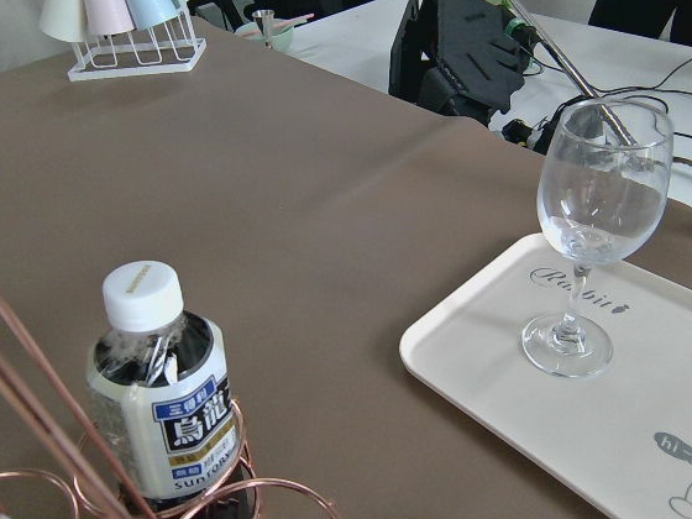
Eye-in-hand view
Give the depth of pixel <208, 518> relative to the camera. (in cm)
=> 31.1 centimeters
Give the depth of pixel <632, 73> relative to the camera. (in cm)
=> 107.5 centimeters
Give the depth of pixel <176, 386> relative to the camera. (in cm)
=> 24.6 centimeters
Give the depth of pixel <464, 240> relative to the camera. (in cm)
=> 57.9 centimeters
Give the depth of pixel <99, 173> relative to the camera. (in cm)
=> 76.6 centimeters
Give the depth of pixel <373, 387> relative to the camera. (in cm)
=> 44.9 centimeters
